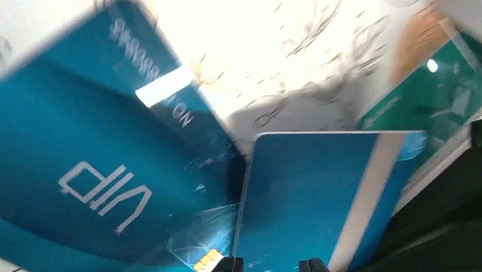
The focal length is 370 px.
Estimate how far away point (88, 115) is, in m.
0.073
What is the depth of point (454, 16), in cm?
10.1
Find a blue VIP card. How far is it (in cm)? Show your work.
Position in the image: (79, 173)
Opposite edges: (6, 259), (210, 110)
Apparent size = √((210 - 6)² + (259 - 110)²) = 253 px
Actual size ≈ 5.3 cm
Depth = focal length × actual size / apparent size = 370 × 5.3 / 253 = 7.8 cm
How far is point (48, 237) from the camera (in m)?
0.078
